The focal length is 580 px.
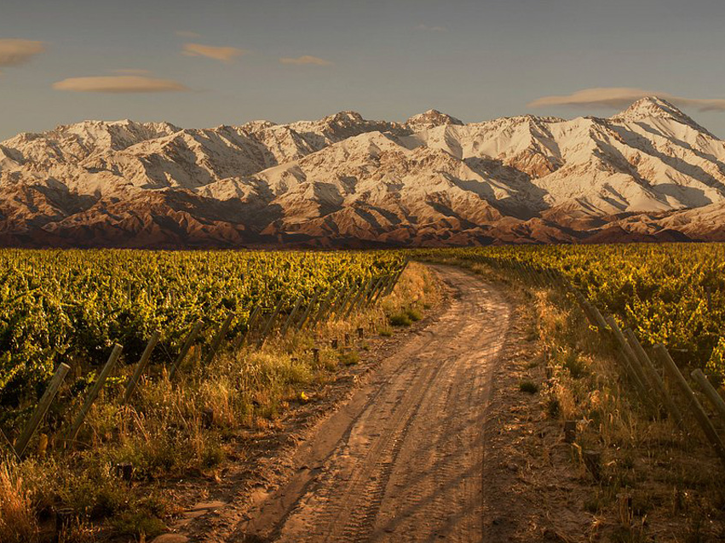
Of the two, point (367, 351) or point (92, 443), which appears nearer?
point (92, 443)

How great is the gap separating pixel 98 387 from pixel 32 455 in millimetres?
1240

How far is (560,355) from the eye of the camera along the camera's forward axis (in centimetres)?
1450

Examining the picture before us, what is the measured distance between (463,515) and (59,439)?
629 centimetres

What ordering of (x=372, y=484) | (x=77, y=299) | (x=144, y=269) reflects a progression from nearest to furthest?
1. (x=372, y=484)
2. (x=77, y=299)
3. (x=144, y=269)

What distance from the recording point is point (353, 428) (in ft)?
34.1

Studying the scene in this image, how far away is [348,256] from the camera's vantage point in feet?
145

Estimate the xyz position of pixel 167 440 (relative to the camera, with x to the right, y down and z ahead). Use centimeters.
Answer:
(-307, 267, 909)

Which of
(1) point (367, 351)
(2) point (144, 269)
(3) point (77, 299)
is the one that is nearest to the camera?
(3) point (77, 299)

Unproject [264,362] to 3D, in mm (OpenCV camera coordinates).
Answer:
(-2271, 2109, 13363)

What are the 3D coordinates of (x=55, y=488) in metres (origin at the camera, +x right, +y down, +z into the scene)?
(-3.82, 2.71, 7.19)

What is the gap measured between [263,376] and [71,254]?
41.9 m

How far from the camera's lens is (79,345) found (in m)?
11.8

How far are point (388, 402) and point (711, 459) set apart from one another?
583 centimetres

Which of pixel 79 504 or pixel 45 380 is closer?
pixel 79 504

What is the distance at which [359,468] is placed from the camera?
28.0ft

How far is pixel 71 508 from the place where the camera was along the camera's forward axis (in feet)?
22.1

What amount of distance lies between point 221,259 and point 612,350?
92.5ft

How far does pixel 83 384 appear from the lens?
34.1ft

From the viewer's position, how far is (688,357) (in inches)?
479

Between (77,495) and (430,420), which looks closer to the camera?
(77,495)

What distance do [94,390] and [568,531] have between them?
6897 mm

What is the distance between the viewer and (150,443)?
28.2 ft
